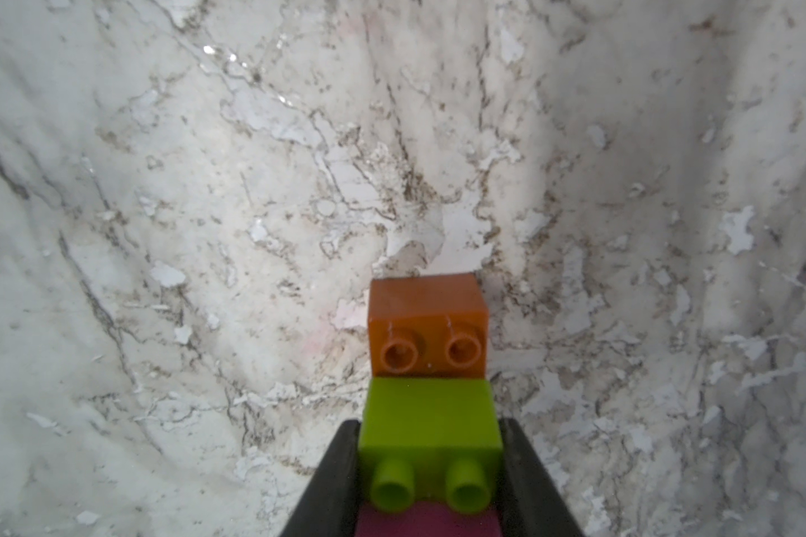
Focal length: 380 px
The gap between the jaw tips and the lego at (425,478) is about 1.4 cm.
